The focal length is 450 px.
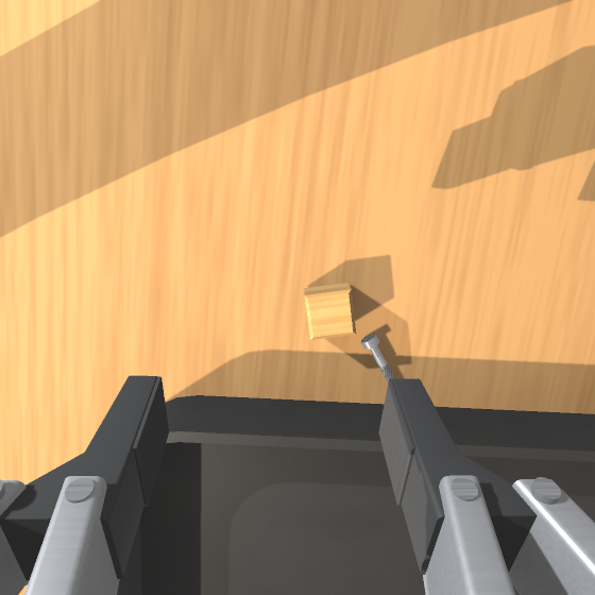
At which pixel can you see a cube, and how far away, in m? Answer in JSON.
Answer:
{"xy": [329, 310], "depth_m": 0.182}

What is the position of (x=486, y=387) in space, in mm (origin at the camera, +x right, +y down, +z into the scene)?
(88, 42, 208)

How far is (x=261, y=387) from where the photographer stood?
210mm

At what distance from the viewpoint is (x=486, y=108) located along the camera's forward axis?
184mm

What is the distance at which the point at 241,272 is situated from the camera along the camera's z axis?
199mm

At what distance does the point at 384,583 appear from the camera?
0.227m

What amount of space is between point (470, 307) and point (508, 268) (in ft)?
0.077

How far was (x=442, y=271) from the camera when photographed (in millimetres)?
198

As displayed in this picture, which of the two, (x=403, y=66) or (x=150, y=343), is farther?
(x=150, y=343)

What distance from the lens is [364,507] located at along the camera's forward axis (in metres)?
0.218

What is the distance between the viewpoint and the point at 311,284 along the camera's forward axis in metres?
0.200

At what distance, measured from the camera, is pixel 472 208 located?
0.192 metres

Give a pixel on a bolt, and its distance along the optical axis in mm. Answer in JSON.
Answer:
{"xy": [372, 345], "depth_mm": 197}

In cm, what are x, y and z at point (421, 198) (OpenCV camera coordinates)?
(5.3, -4.3, 19.2)

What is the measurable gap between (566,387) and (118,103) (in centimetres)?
23.5

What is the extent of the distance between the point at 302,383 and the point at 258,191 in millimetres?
89

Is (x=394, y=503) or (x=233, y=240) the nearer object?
(x=233, y=240)

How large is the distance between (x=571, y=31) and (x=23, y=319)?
26.3 centimetres
